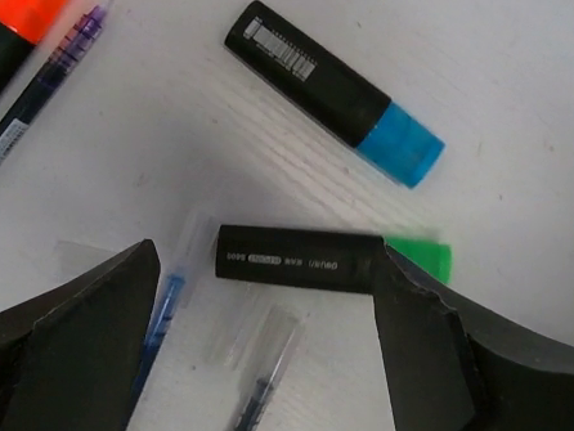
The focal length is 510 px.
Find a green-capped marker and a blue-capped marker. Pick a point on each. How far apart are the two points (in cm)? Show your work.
Green-capped marker: pixel (317, 255), depth ≈ 21.9 cm
Blue-capped marker: pixel (336, 94), depth ≈ 21.2 cm
Difference in the image plane ≈ 6.9 cm
Depth difference = 21.9 - 21.2 = 0.7 cm
Total distance = sqrt(difference in the image plane^2 + depth difference^2) = sqrt(6.9^2 + 0.7^2) = 6.9 cm
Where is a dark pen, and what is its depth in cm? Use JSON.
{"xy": [247, 423], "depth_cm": 23.3}
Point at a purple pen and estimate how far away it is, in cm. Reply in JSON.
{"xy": [13, 128], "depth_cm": 20.6}
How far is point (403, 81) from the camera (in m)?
0.23
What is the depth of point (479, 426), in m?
0.07
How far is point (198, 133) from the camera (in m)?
0.22
